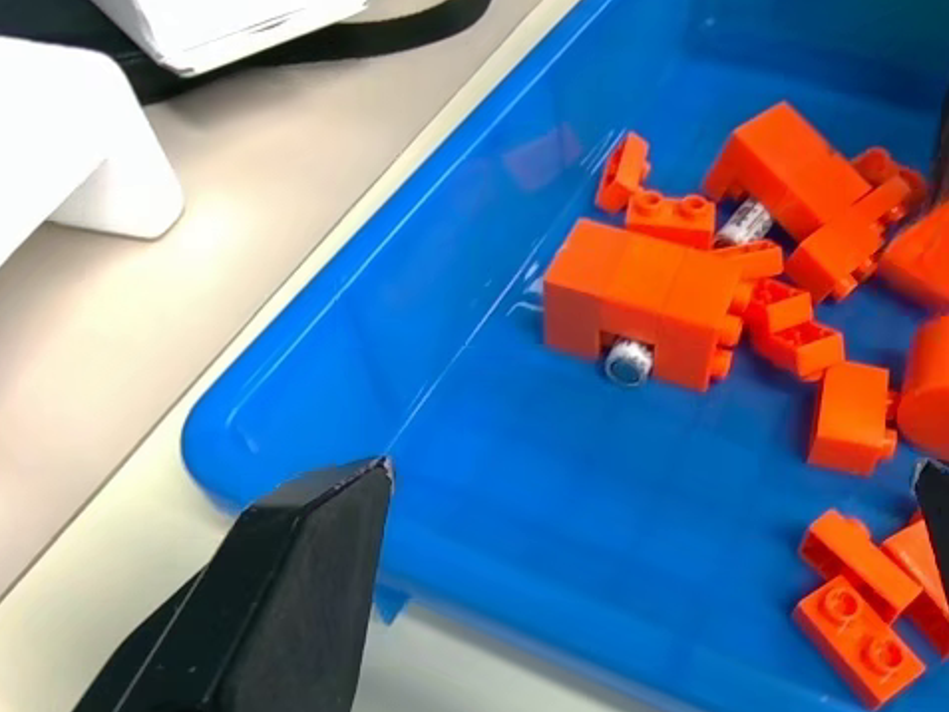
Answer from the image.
Need to know how long the orange brick at (836,617) is before moving on. 1.1in.
What does the orange brick at (836,617) measure across? 0.6in.
Can you tell how far the orange brick at (836,617) is from the camera? 7.2in.
